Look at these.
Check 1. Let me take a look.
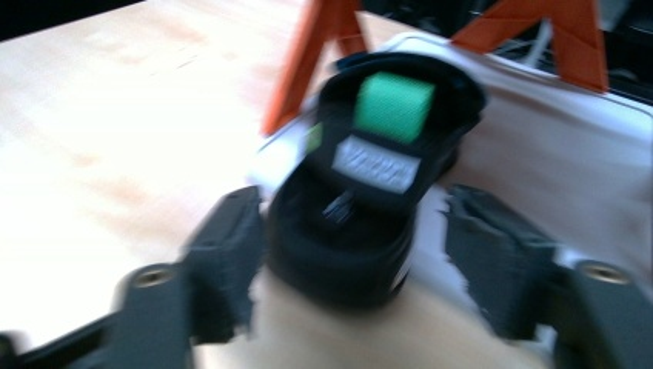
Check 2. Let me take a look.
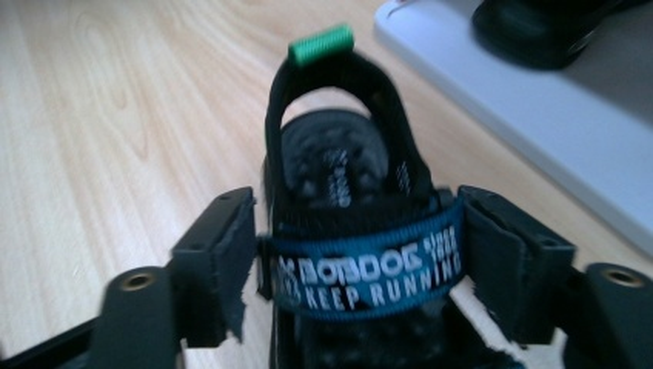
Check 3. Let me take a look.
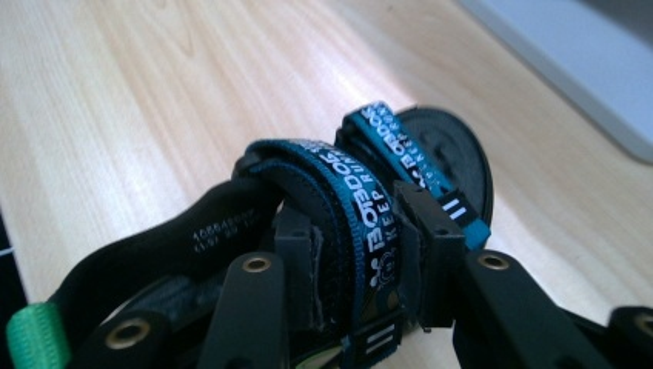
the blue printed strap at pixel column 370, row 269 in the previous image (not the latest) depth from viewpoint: 3.0 in
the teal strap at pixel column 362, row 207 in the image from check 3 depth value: 3.2 in
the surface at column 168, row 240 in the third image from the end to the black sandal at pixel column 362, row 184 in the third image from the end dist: 4.4 in
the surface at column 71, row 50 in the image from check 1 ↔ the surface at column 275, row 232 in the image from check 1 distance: 12.3 in
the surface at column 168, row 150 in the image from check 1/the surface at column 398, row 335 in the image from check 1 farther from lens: The surface at column 168, row 150 in the image from check 1
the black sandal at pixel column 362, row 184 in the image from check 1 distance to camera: 5.9 in
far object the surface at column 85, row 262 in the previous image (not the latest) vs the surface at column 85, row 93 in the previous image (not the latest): The surface at column 85, row 93 in the previous image (not the latest)
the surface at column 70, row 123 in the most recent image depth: 7.6 in
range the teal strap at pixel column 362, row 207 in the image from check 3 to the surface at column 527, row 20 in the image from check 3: 8.7 in
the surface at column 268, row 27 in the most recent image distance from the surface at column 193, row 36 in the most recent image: 2.0 in
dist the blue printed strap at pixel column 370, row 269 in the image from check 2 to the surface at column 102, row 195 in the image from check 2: 6.9 in
